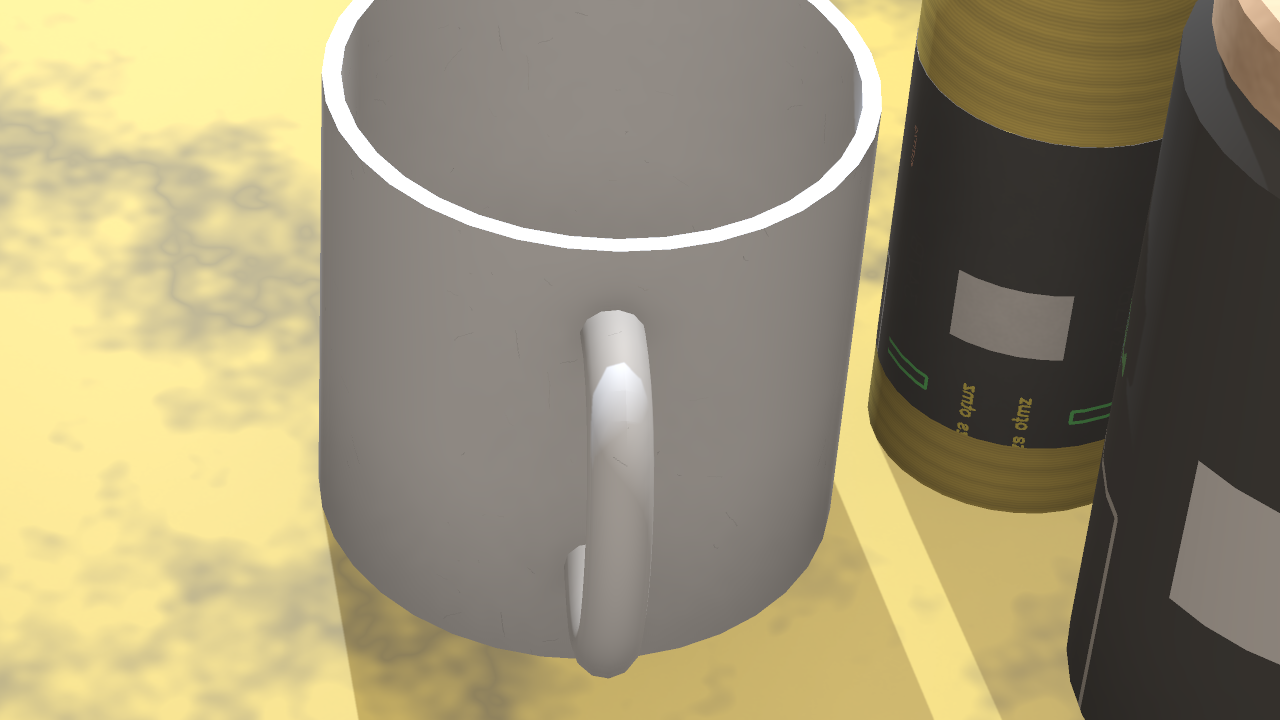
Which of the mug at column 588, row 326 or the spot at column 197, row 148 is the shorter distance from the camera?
The mug at column 588, row 326
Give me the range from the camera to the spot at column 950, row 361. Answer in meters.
0.617 m
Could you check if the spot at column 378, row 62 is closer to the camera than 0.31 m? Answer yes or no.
No
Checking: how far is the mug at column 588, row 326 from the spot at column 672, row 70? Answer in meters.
0.087 m
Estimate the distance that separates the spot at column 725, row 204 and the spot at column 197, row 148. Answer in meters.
0.117 m
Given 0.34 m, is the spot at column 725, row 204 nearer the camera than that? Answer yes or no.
No
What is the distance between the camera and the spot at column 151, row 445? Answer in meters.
0.632 m
